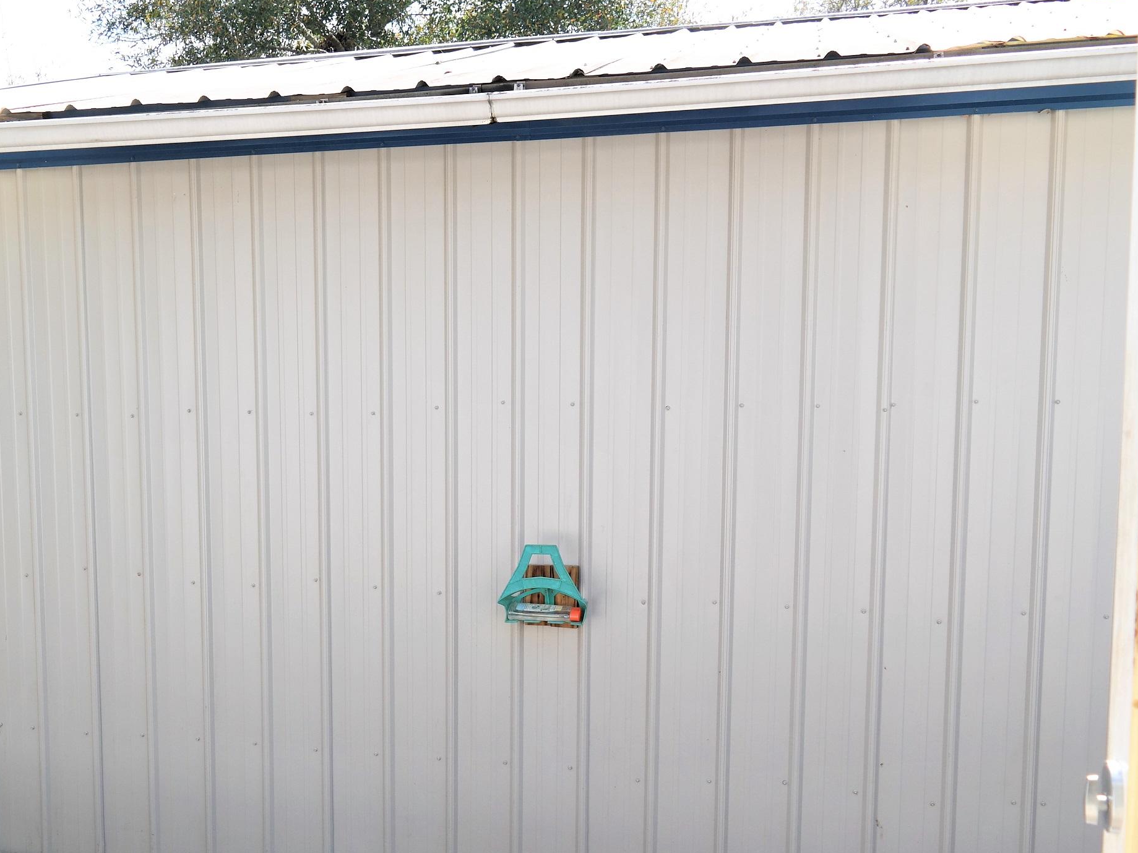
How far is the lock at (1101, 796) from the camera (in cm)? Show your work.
Opposite edges: (1105, 762), (1105, 831)
Actual size: about 6.1 cm
Apparent size = 831 - 762 = 69 px
Focal length: about 1270 px
Depth = focal length * actual size / apparent size = 1270 * 6.1 / 69 = 112.3 cm
